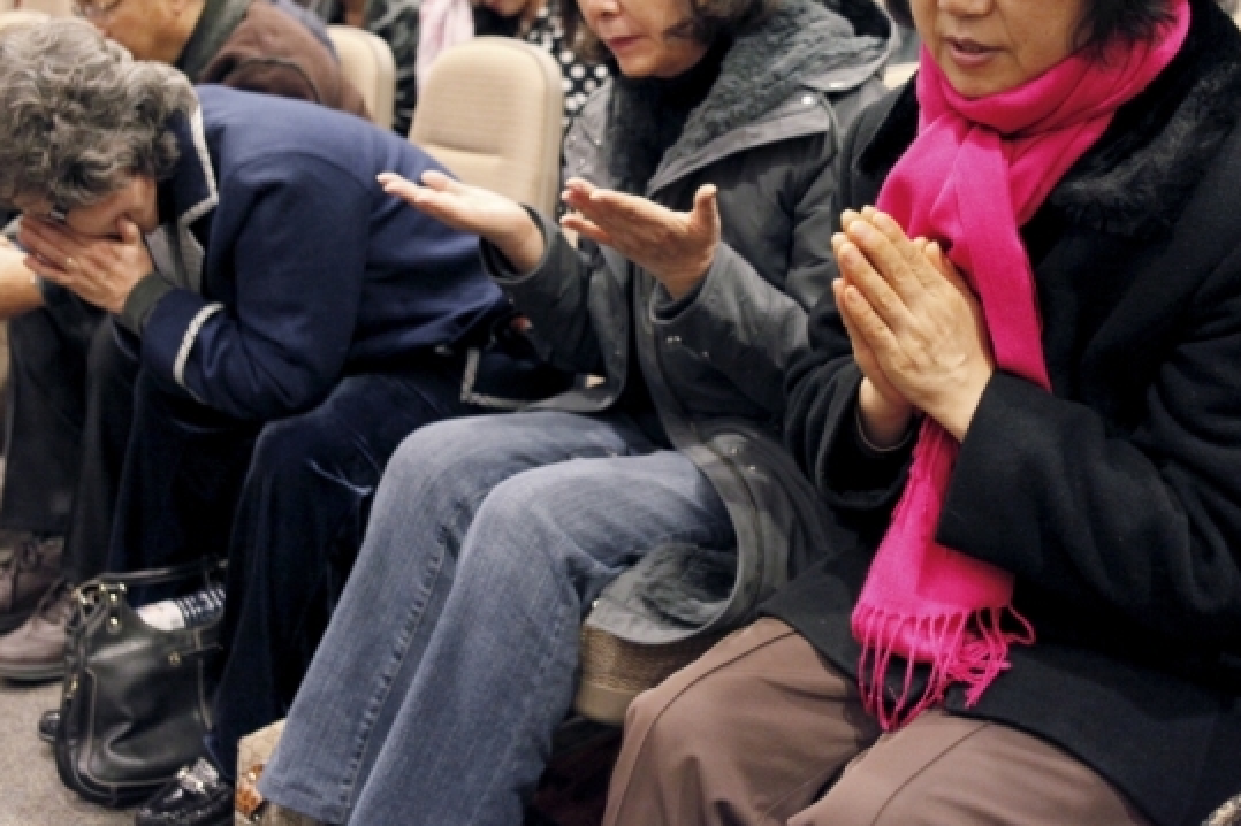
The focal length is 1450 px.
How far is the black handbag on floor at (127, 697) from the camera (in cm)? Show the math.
Endpoints: (155, 569), (119, 807)
True size ≈ 32.3 cm
Size in pixels = √((155 − 119)² + (807 − 569)²) = 241 px
Distance from the camera = focal length × true size / size in pixels = 1450 × 32.3 / 241 = 194.3 cm
